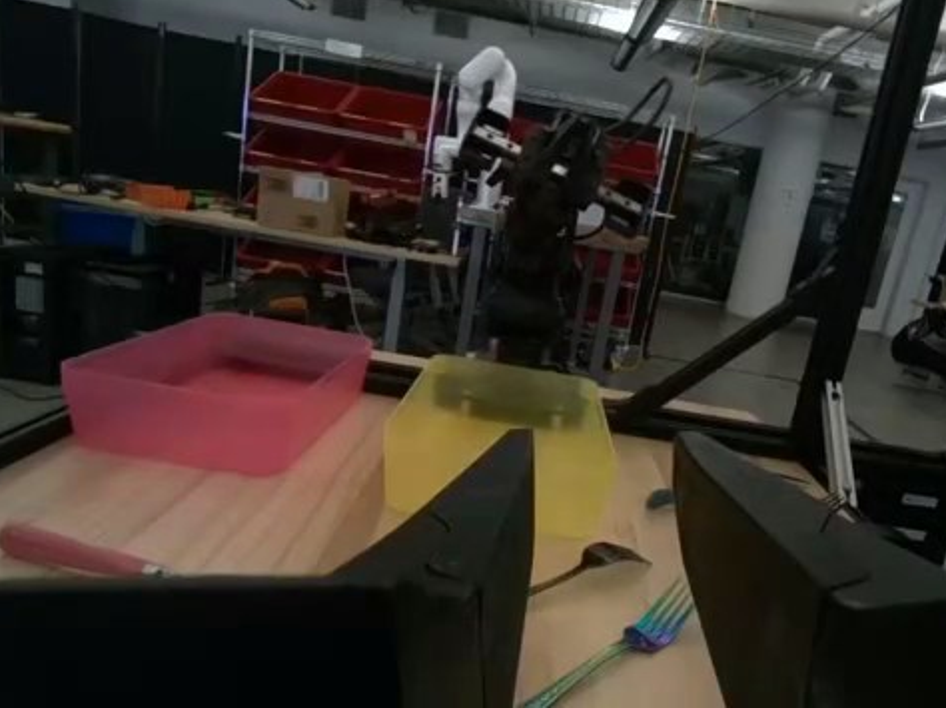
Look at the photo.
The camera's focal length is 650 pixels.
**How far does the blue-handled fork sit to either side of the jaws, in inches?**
1.8 inches to the right.

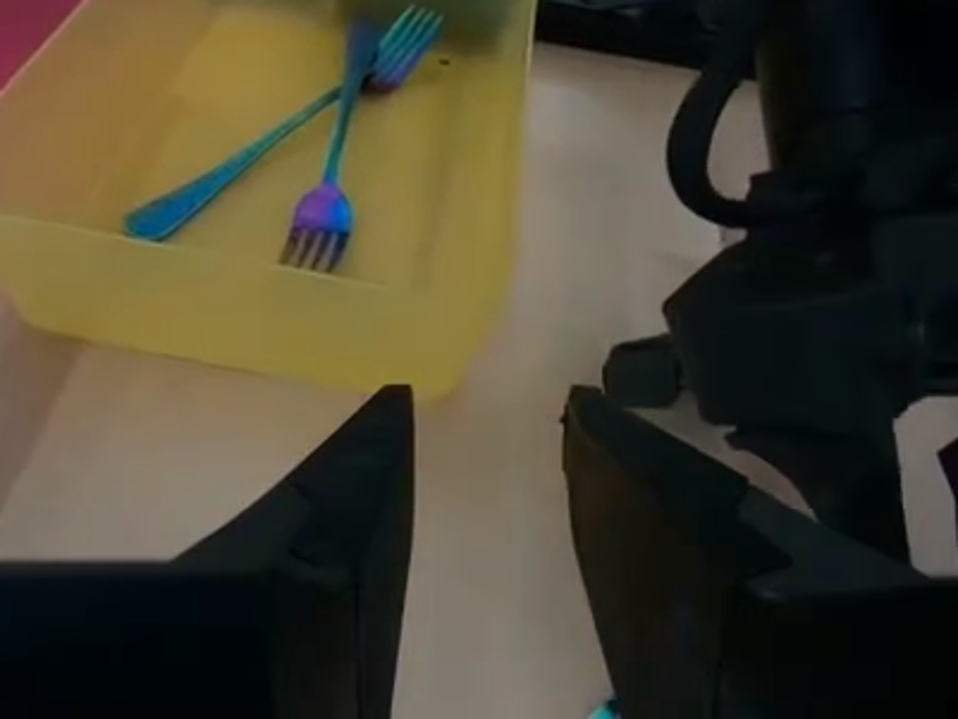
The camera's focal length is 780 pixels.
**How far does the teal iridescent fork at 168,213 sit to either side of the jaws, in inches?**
4.9 inches to the left.

